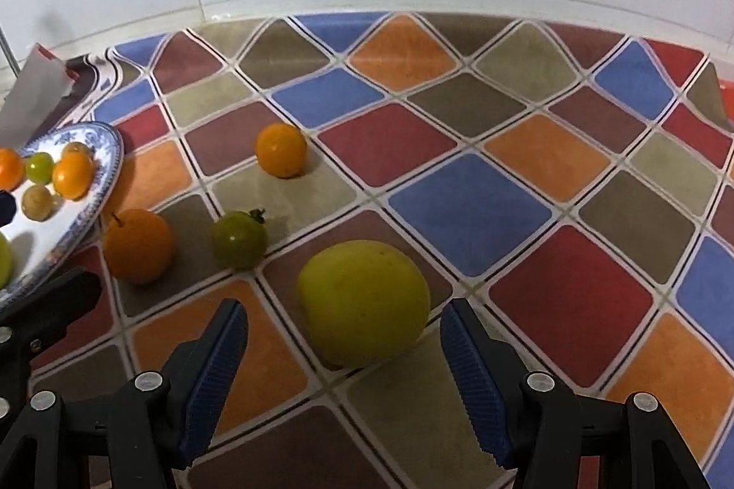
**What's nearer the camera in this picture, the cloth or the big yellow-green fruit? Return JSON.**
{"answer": "big yellow-green fruit"}

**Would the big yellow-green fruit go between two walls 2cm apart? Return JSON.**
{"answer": false}

